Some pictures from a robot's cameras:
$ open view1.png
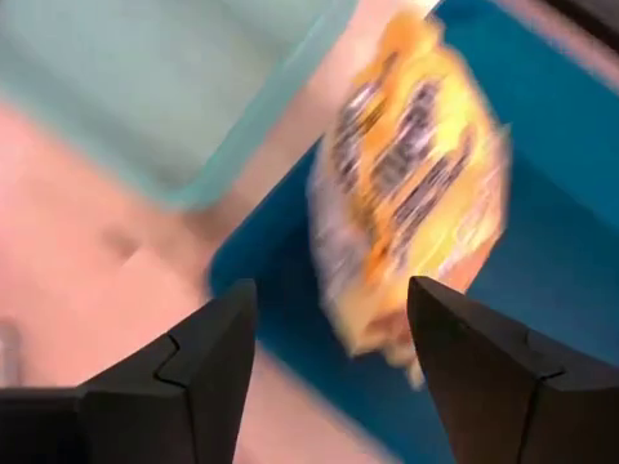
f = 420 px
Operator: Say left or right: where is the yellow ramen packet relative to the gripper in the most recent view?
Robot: right
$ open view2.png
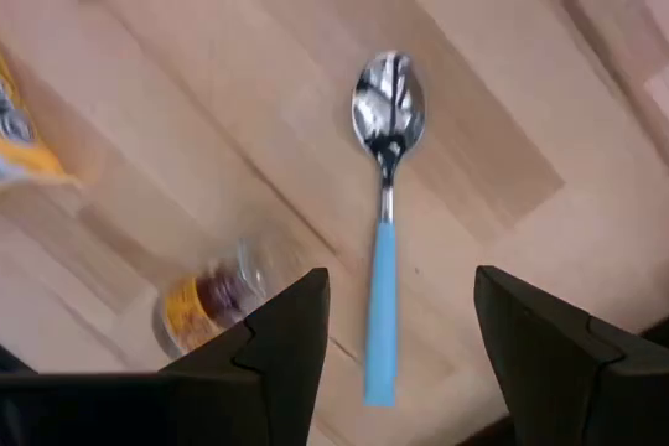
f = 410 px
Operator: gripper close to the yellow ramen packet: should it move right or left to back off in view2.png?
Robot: right
